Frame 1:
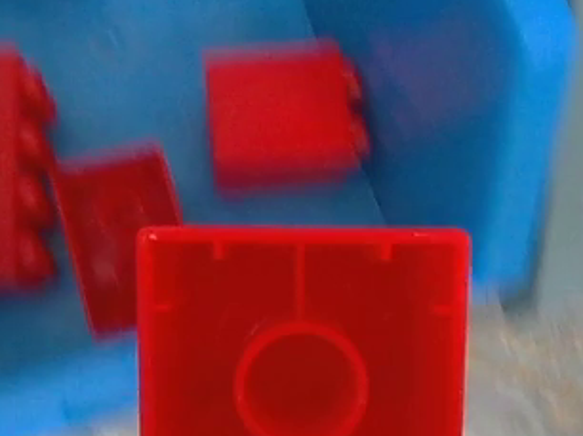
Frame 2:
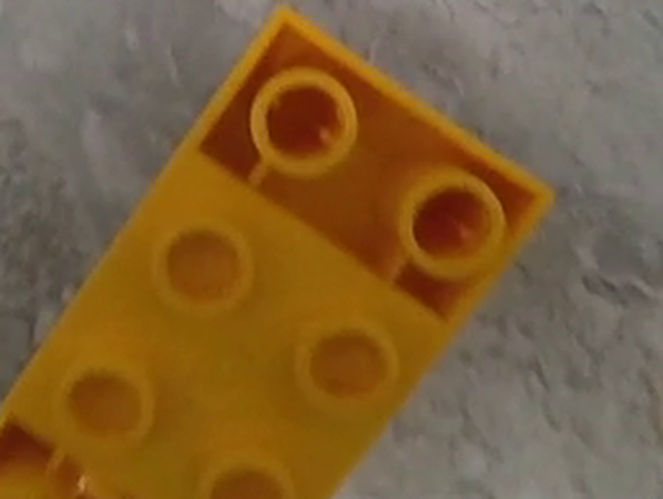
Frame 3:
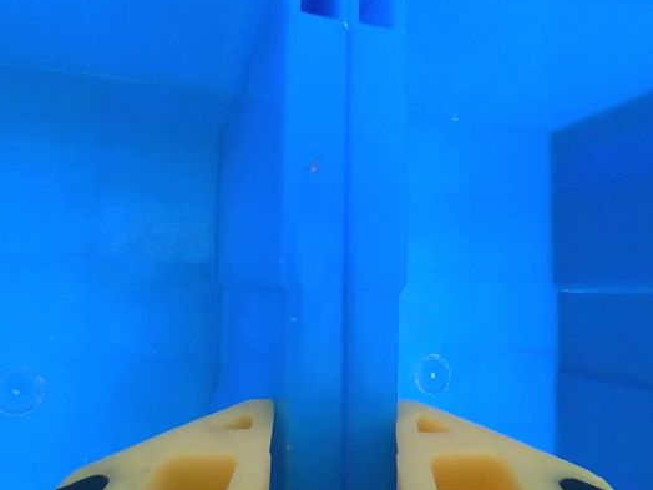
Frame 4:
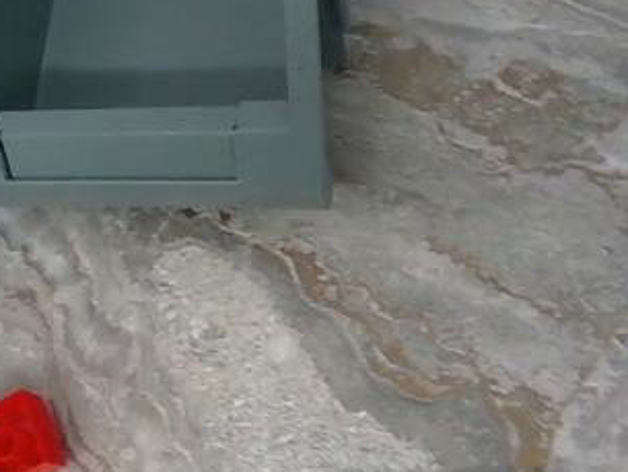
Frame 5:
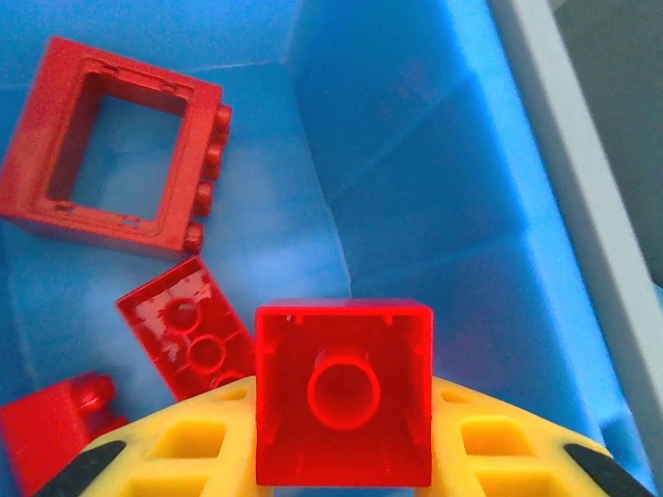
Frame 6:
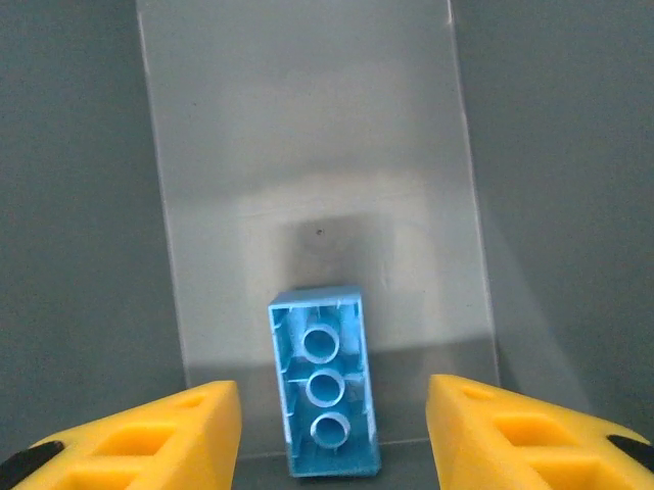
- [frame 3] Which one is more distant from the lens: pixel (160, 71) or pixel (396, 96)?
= pixel (160, 71)
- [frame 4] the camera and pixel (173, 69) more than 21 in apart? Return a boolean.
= false
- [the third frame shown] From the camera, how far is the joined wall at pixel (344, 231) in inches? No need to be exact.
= 3
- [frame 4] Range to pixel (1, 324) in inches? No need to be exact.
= 13
